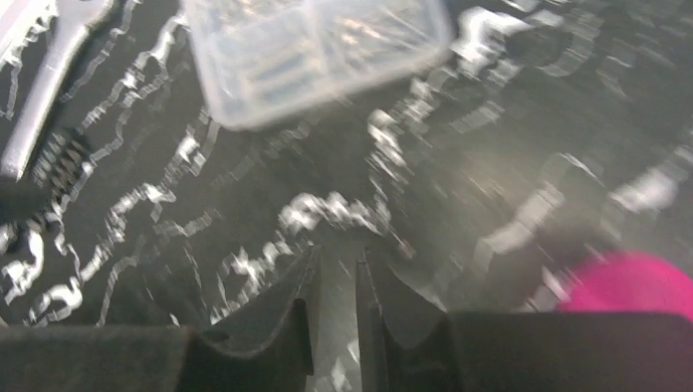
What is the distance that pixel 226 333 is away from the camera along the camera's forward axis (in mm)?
75

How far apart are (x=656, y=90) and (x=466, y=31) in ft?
0.352

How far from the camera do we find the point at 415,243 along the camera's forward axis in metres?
0.259

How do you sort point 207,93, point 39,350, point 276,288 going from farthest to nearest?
point 207,93 → point 276,288 → point 39,350

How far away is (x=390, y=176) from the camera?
263 mm

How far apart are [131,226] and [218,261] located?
69 mm

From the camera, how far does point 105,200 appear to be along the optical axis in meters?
0.302

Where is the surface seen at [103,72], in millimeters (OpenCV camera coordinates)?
(-171, -87, 304)

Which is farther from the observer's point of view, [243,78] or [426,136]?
[243,78]

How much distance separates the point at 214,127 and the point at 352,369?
177mm

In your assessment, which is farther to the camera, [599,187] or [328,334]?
[328,334]

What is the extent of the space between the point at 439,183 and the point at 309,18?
0.131 metres

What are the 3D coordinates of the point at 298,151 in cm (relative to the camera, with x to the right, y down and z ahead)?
(-3.0, -2.8, 27.4)

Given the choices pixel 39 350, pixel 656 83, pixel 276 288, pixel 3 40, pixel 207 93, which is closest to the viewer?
pixel 39 350

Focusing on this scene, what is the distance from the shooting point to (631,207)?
237 mm

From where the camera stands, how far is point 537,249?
9.67 inches

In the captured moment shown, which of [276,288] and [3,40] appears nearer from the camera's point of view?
[276,288]

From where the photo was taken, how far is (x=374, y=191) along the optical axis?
10.42 inches

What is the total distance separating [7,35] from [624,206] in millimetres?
436

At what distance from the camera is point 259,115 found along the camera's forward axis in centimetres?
27.8

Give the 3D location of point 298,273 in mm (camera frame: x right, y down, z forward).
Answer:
(-13, 20, 114)

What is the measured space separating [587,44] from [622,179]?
0.077 m

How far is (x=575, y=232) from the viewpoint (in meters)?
0.242
